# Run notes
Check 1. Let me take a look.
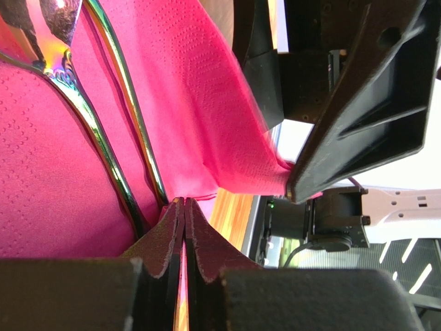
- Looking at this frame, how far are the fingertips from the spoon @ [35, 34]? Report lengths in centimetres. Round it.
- 10cm
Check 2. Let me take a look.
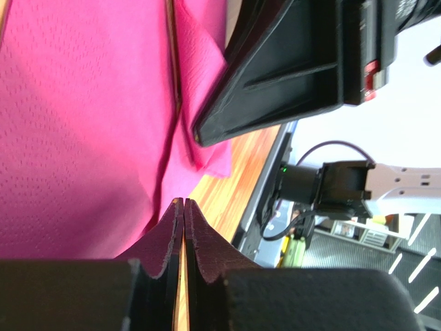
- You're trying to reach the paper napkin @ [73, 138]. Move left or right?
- left
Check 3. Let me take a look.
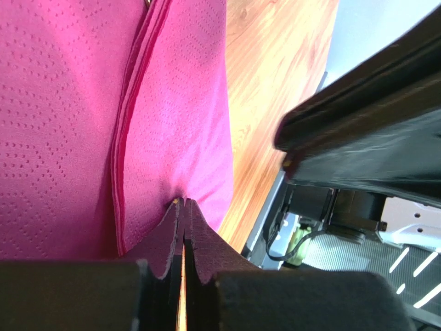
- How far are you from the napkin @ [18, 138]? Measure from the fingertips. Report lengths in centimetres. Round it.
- 9cm
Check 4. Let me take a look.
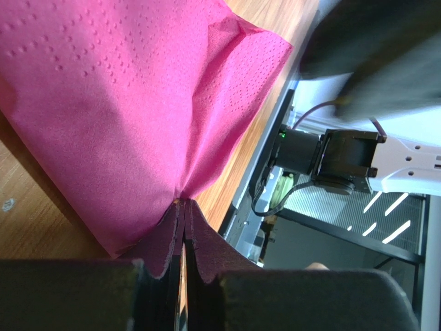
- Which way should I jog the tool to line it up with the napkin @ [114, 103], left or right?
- left
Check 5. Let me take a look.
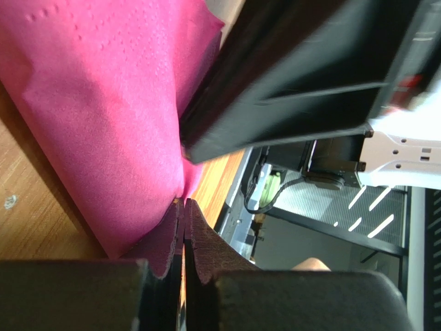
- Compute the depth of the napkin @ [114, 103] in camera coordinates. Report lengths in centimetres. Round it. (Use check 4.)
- 7cm
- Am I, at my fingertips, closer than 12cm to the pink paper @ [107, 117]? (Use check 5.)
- yes
